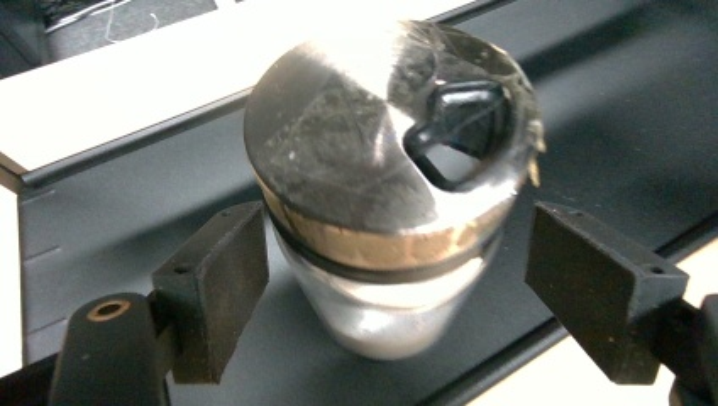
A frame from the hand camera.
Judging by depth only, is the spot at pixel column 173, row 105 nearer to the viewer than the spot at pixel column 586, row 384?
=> Nope
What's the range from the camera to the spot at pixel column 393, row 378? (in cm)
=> 16.4
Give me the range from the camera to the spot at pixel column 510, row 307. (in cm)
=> 17.2
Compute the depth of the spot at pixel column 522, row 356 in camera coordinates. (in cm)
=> 16.1
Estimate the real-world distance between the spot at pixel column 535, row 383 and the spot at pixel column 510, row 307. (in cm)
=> 3.3
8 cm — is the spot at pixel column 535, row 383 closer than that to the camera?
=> Nope
